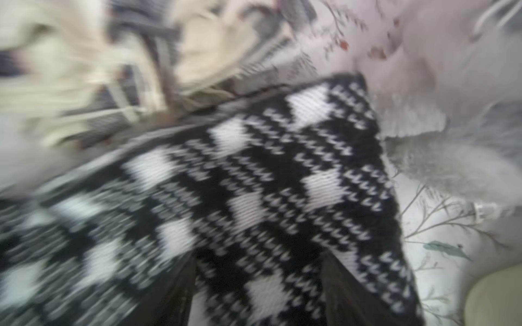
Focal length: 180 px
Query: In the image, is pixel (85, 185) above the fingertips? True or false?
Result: True.
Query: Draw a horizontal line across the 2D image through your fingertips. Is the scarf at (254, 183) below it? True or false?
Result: False.
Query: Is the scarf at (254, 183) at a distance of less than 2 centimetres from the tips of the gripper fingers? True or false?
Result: False.
